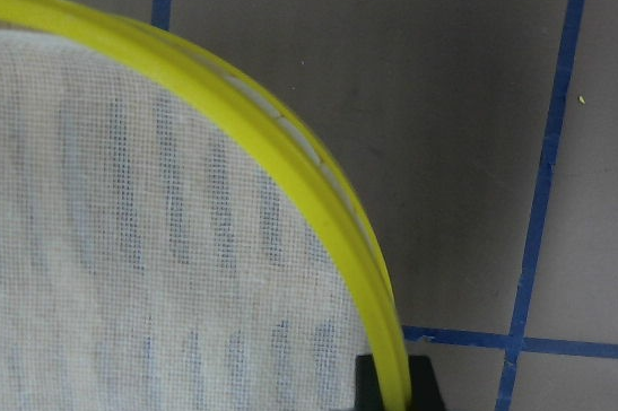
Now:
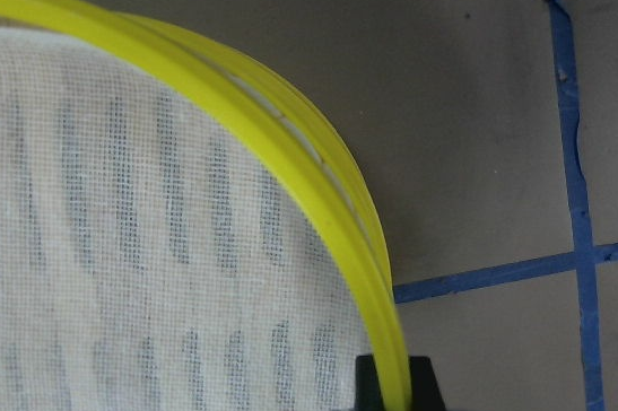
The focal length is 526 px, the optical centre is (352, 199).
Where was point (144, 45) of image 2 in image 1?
moved
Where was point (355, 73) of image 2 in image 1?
out of view
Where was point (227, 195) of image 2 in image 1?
moved
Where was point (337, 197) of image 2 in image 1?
moved
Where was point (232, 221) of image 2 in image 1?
moved
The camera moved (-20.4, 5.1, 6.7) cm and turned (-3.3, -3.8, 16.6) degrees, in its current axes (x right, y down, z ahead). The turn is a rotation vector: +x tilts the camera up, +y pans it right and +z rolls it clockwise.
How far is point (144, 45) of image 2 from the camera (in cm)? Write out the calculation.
In image 1: it moved, so can't triangulate
Estimated depth ≈ 11.3 cm
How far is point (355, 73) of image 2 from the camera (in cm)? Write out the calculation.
In image 1: out of view, so can't triangulate
Estimated depth ≈ 24.1 cm
